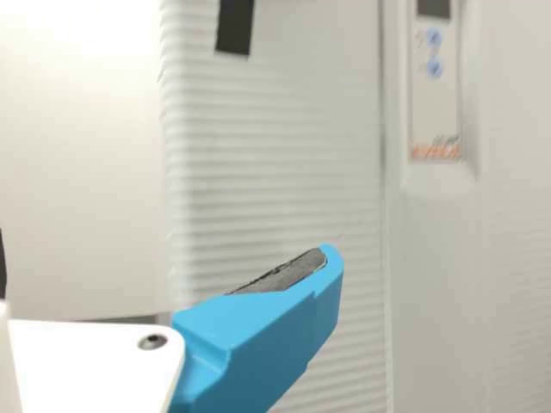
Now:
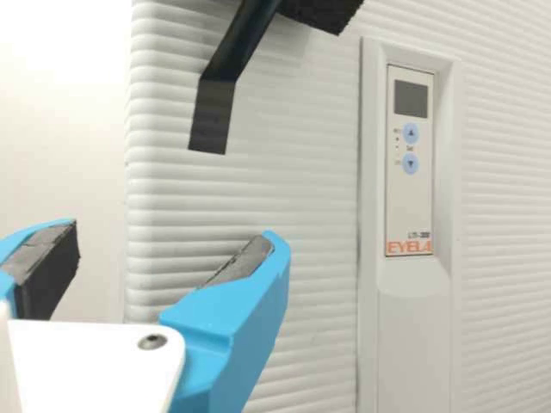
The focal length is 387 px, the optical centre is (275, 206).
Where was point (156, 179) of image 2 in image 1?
[187, 77]
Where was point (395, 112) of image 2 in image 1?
[417, 15]
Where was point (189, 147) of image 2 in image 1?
[216, 47]
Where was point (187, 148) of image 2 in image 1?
[214, 48]
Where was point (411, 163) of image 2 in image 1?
[435, 67]
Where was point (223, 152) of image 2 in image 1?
[248, 52]
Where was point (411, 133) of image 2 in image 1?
[434, 38]
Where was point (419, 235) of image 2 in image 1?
[445, 140]
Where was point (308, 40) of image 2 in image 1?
out of view
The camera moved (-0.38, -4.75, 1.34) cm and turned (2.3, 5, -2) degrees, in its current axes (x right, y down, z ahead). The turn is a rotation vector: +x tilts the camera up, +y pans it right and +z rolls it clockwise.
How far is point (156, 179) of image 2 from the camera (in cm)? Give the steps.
In image 1: (187, 77)
Lens distortion: small
Corrected for the turn = (187, 77) rotated by (-2.3, -5, 2) degrees = (156, 88)
Disparity in y = 88 - 179 = -91 px
Pixels from centre = 88 - 206 = -118 px
Depth = (focal length * move down - pixels from centre * move ahead) / disparity = (387 * (-4.75) - (-118) * 1.34) / (-91) = (-1838.25 - (-158.12)) / (-91) = -1680.13 / (-91) = 18.5 cm
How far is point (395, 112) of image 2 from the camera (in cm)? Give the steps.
In image 1: (417, 15)
Lens distortion: small
Corrected for the turn = (417, 15) rotated by (-2.3, -5, 2) degrees = (384, 43)
Disparity in y = 43 - 112 = -69 px
Pixels from centre = 43 - 206 = -163 px
Depth = (focal length * move down - pixels from centre * move ahead) / disparity = (387 * (-4.75) - (-163) * 1.34) / (-69) = (-1838.25 - (-218.42)) / (-69) = -1619.83 / (-69) = 23.5 cm
